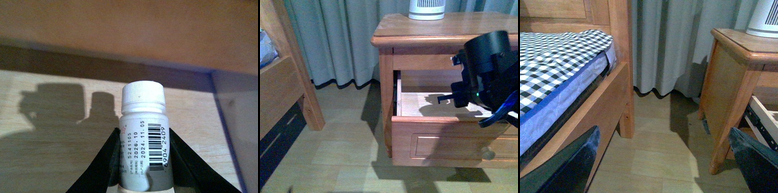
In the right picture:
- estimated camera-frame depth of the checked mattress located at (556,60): 29 cm
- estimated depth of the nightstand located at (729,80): 49 cm
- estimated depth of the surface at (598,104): 35 cm
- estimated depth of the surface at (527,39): 44 cm
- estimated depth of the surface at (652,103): 103 cm
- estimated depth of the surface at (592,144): 9 cm
